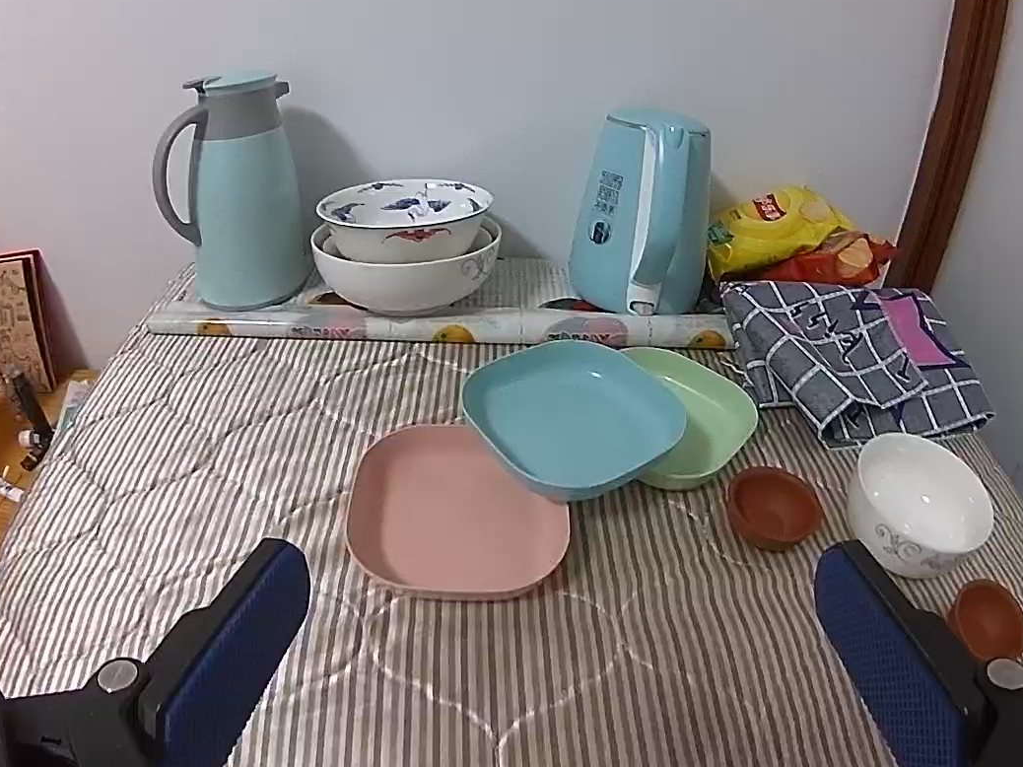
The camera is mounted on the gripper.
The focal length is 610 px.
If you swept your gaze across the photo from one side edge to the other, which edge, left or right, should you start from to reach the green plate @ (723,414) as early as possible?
Right.
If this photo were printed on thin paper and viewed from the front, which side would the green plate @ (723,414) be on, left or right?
Right.
